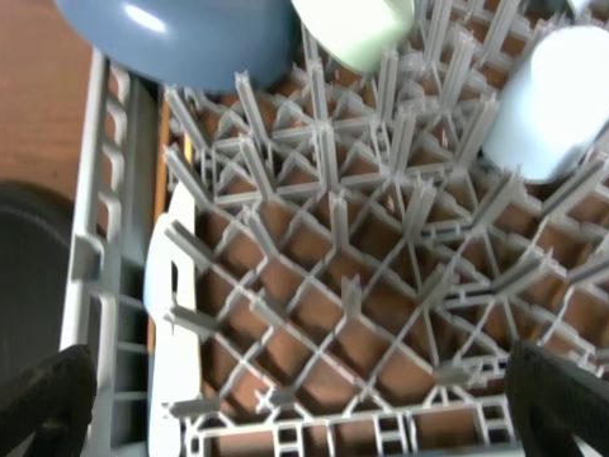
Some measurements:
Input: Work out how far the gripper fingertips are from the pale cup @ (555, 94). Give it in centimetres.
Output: Something like 23.9 cm.
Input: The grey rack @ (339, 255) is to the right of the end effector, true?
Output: yep
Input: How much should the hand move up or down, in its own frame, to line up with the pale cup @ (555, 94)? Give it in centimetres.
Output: The up/down move of the end effector in its own frame that lines it up with the pale cup @ (555, 94) is 4.2 cm up.
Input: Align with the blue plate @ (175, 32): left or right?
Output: It's left for the blue plate @ (175, 32).
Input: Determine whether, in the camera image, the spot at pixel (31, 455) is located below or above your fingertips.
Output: In the camera image, the spot at pixel (31, 455) is below the fingertips.
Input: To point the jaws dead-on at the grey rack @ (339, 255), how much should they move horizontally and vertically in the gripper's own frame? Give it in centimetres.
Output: To line the gripper up with the grey rack @ (339, 255) in its own frame, it should move 3.1 cm to the right and 8.1 cm down.
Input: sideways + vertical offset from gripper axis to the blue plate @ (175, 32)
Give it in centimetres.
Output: In the gripper's own frame, pointing the fingers straight at the blue plate @ (175, 32) calls for a shift of 8.2 cm to the left and 7.6 cm up.
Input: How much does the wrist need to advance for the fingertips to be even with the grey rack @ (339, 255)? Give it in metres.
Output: 0.209 m more.
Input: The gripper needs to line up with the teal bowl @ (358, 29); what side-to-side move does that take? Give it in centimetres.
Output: Close to 4.2 cm to the right.
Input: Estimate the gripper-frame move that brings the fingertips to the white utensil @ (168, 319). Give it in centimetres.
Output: The TCP reaches the white utensil @ (168, 319) after a tool-frame translation of 7.7 cm to the left, 7.9 cm down and 12.5 cm forward.
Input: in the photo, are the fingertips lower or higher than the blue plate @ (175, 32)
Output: In the photo, the fingertips appear lower than the blue plate @ (175, 32).
